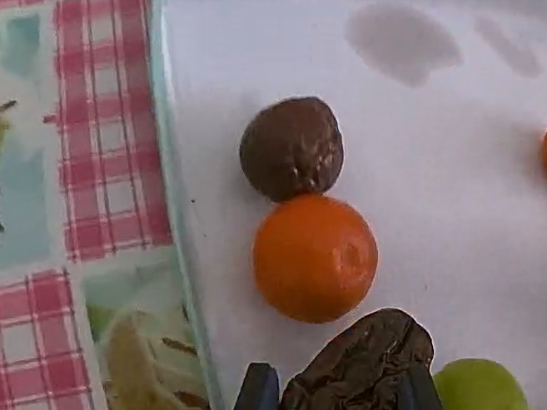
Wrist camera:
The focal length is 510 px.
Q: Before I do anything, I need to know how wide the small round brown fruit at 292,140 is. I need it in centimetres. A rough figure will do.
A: Somewhere near 3 centimetres.
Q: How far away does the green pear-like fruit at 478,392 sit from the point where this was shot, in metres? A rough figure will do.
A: Close to 0.15 metres.
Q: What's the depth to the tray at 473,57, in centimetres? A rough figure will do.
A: The camera is 24 centimetres from the tray at 473,57.
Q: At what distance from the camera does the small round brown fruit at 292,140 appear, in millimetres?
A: 158 millimetres from the camera.
